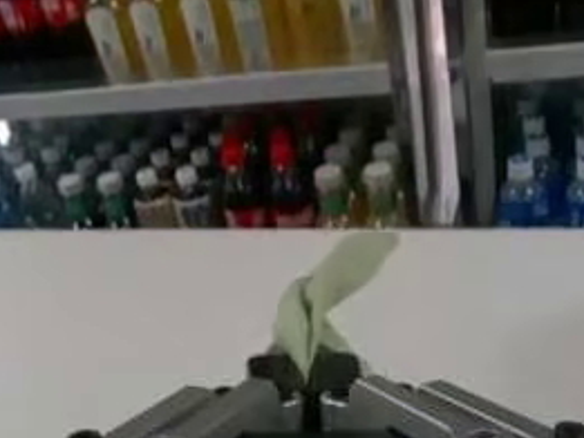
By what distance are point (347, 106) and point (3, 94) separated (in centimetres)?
52.5

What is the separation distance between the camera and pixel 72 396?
35.3 cm

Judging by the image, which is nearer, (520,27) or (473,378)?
(473,378)

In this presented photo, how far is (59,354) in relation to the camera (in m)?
0.385

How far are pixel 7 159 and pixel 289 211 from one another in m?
0.533

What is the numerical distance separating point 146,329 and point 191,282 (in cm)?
4.2

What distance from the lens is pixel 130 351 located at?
374 millimetres

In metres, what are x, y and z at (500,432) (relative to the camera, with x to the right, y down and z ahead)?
(0.048, 0.049, 0.173)

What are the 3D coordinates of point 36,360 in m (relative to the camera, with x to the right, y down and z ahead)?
(-0.132, 0.073, 0.384)

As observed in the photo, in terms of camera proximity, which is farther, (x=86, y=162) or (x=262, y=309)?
(x=86, y=162)

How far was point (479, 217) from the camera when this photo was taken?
100.0 centimetres

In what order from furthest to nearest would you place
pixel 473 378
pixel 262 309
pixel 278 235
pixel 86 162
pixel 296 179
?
pixel 86 162, pixel 296 179, pixel 278 235, pixel 262 309, pixel 473 378

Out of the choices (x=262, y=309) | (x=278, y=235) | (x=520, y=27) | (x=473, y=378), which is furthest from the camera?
(x=520, y=27)

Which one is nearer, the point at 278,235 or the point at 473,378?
the point at 473,378

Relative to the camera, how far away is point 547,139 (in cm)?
97.6

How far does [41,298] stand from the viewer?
17.19 inches

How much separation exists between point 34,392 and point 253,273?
0.422ft

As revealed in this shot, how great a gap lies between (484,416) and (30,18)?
1.026m

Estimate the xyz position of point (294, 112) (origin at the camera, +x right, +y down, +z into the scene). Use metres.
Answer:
(0.003, -0.164, 1.144)

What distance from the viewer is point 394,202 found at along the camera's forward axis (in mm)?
996

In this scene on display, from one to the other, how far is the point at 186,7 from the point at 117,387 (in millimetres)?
716

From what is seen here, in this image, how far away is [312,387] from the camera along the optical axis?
0.232 metres

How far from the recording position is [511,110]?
1.084 metres
